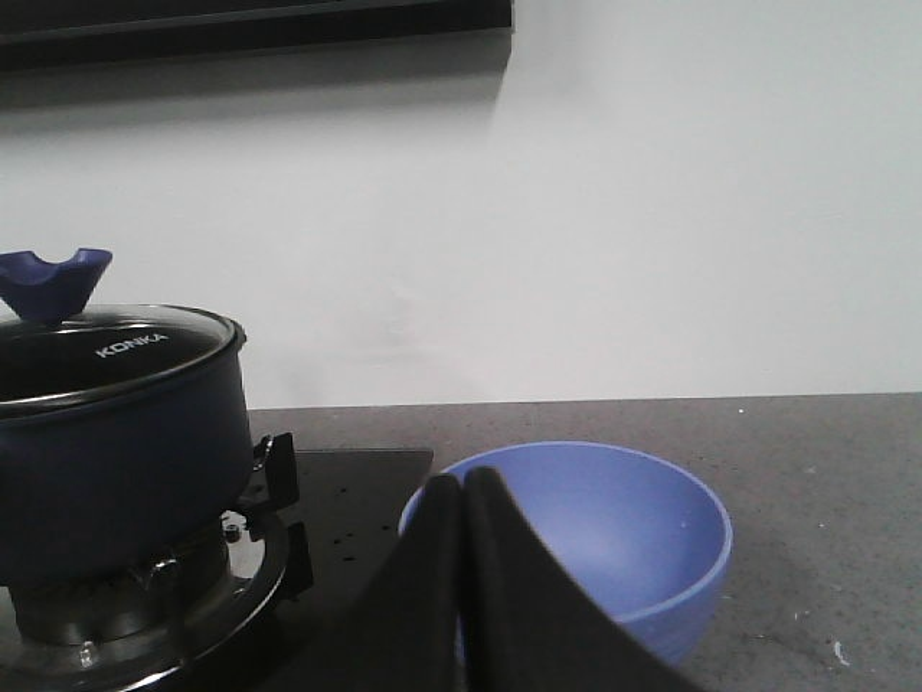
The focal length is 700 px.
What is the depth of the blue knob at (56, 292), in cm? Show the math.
Actual size ≈ 3.2 cm
Edges: (56, 263), (56, 325)
Size in pixels = 325 - 263 = 62 px
Distance = focal length * actual size / size in pixels = 700 * 3.2 / 62 = 36.1 cm
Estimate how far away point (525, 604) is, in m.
0.07
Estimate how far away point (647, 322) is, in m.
0.63
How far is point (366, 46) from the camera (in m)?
0.57
